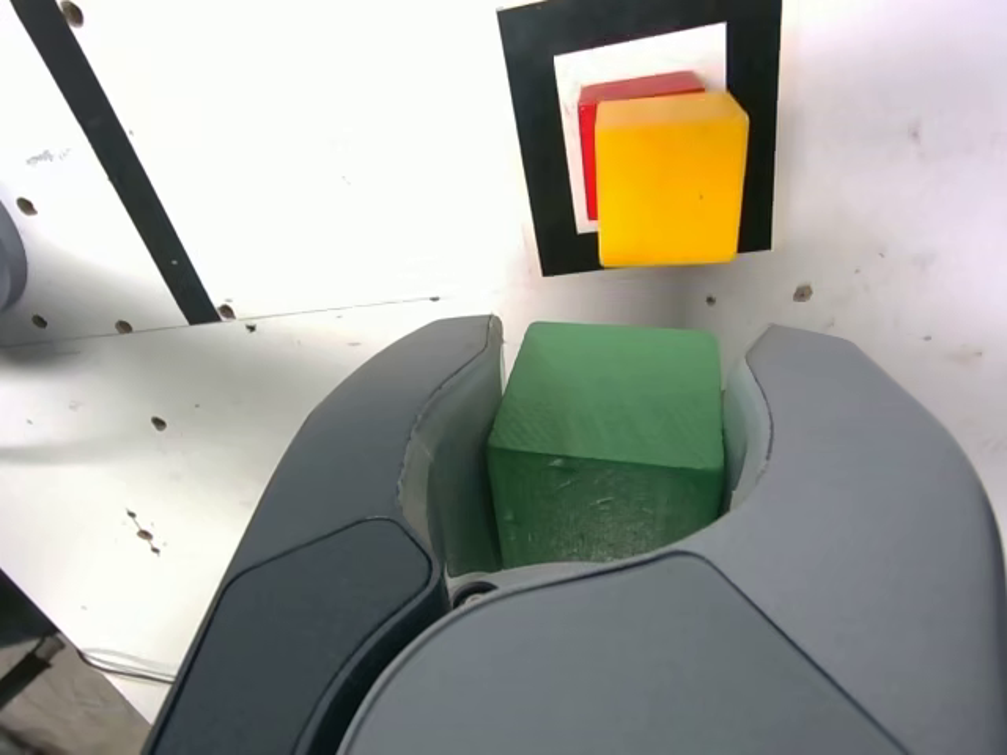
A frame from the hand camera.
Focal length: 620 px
Pick up or down. In the frame, which way is the small matte yellow cube located at x=672, y=150 from the black strip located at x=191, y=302?
1. down
2. up
=> 2
Up or down in the image: which way must the red block located at x=686, y=79 move to reach the black strip?
1. up
2. down
=> 2
Is the small matte yellow cube located at x=672, y=150 less than 1 inch wide?
1. No
2. Yes
=> 1
Would getting the small matte yellow cube located at x=672, y=150 to the black strip involve moving it closer to the camera or farther from the camera?
1. closer
2. farther
=> 2
Would carrying the red block located at x=686, y=79 to the black strip move it farther from the camera or closer to the camera?
1. farther
2. closer
=> 1
In the picture, would the small matte yellow cube located at x=672, y=150 be moved right or left to get to the black strip?
1. right
2. left
=> 2
